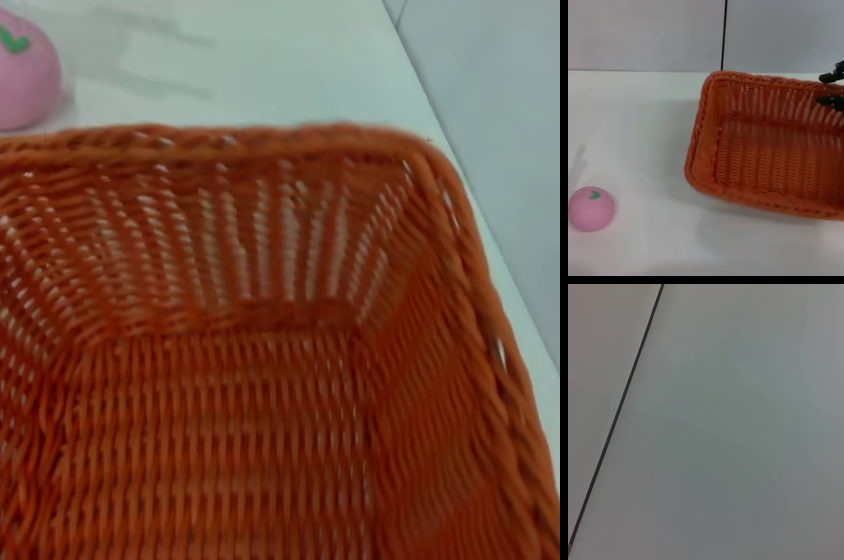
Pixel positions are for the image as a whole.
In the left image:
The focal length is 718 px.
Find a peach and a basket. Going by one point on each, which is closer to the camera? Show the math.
Peach: pixel (12, 67), depth ≈ 39.3 cm
Basket: pixel (234, 383), depth ≈ 35.0 cm
Comparison: 35.0 < 39.3
Closer to the camera: basket
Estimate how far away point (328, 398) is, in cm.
35.6
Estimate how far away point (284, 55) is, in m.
0.56
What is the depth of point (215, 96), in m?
0.50
